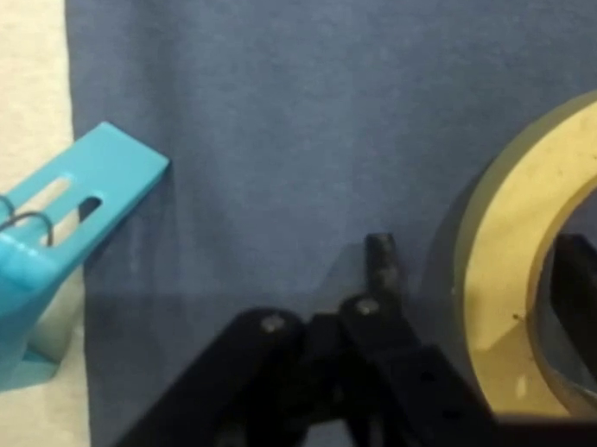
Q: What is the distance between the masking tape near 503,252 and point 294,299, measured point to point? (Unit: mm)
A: About 67 mm.
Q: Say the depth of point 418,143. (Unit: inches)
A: 6.9 in, roughly.
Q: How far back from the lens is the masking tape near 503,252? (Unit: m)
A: The masking tape near 503,252 sits about 0.145 m away.
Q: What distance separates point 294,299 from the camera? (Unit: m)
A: I'd say 0.189 m.
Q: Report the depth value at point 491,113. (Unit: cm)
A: The camera is 17.1 cm from point 491,113.
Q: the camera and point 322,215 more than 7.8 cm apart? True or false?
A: True.
